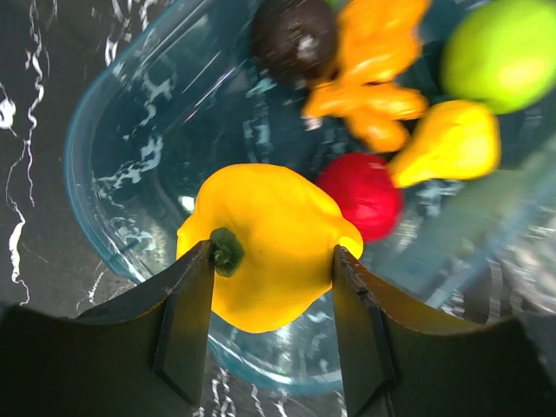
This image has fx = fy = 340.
If a plate must go to the right of both the red ball and the yellow bell pepper at pixel (269, 238) in the image, which one must it go beside, the yellow bell pepper at pixel (269, 238) or the red ball? Answer: The red ball.
After the wrist spins the camera half a turn around its viewing axis, where would the dark plum be relative to the yellow pear: left or right? Answer: Right.
Assuming grippers parked at each side edge of the image and the closer one picks things up, will the left gripper pick up the yellow pear? Answer: No.
To bring the red ball within the gripper's grasp, should the gripper travel toward the camera image's right side? Answer: Yes.
A speaker who always confuses left and right asks for 'the left one' of the lime-green apple and the dark plum in this picture. Which do they actually want, the dark plum or the lime-green apple? Answer: The lime-green apple.
To group a napkin with the lime-green apple, which side of the photo, left or right, should it be placed on? Answer: Right.
